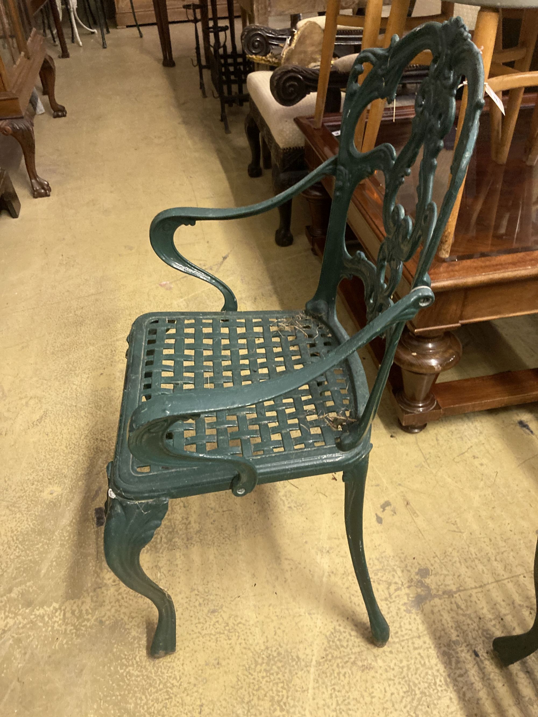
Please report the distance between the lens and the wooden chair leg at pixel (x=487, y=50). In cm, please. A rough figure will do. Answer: I'd estimate 110cm.
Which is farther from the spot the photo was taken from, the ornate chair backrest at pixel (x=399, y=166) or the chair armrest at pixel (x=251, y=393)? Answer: Looks like the ornate chair backrest.
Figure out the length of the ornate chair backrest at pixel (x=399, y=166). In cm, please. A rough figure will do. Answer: Looks like 52cm.
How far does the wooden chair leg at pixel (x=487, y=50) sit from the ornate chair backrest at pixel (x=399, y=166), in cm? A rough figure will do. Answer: I'd say 33cm.
